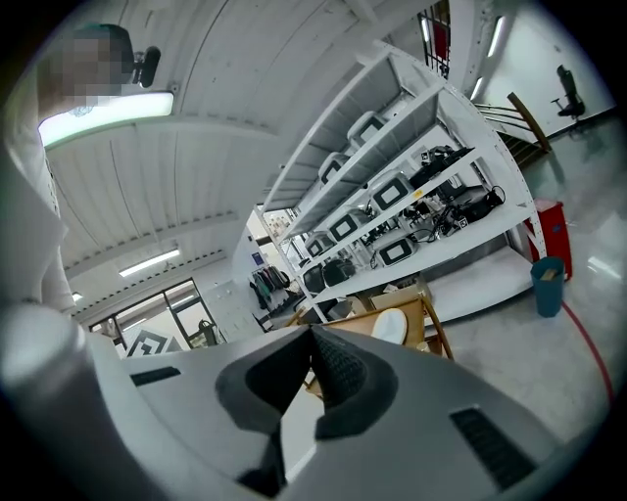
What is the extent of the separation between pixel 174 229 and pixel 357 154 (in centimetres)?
304.9

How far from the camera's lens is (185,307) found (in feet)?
10.83

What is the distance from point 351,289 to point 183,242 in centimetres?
352.2

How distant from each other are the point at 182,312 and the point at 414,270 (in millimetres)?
5071

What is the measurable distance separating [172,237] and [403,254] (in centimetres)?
335.5

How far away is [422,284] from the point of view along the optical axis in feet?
3.25

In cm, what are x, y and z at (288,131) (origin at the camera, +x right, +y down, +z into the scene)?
(-31.6, -170.9, 168.2)

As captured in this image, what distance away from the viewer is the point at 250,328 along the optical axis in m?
3.57

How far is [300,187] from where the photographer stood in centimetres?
170.6

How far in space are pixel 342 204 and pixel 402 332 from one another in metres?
1.53

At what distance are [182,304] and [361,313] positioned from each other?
15.016ft

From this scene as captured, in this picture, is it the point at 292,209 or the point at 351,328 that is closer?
the point at 351,328

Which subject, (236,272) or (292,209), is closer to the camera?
(292,209)

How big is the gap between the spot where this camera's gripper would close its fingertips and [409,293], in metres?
1.13

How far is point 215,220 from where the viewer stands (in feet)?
8.76

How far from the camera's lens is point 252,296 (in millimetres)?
4307

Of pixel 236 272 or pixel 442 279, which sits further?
pixel 236 272

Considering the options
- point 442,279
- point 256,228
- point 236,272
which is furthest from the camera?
point 256,228

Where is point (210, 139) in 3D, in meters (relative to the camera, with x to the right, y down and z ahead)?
(-1.224, -1.409, 1.313)

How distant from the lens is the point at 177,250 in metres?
2.22

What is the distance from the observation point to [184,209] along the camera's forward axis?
199.5 centimetres

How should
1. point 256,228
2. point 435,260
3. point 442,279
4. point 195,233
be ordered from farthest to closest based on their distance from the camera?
point 256,228, point 195,233, point 442,279, point 435,260

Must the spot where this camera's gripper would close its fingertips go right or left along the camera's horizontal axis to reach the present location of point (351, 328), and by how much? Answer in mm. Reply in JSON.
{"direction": "right", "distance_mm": 181}

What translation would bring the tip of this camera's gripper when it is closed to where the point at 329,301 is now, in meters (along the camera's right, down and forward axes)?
(0.250, 0.568, 1.832)

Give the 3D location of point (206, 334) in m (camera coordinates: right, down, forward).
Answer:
(-1.567, 1.170, 1.791)

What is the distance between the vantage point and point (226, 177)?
2.04 metres

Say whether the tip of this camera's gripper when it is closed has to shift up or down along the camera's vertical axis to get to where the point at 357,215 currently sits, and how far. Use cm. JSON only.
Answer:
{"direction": "up", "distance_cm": 37.4}
